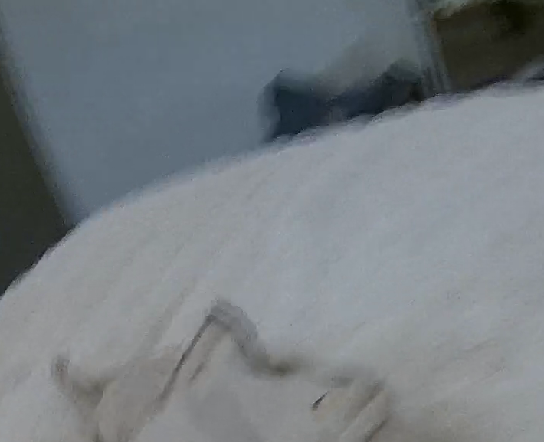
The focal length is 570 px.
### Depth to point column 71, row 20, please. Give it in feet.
7.5 ft

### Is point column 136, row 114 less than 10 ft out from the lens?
yes

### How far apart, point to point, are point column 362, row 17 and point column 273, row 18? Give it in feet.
1.1 ft

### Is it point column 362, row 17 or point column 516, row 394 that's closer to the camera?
point column 516, row 394

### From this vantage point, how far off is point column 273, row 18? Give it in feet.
6.9 ft

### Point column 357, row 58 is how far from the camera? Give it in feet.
6.8 ft

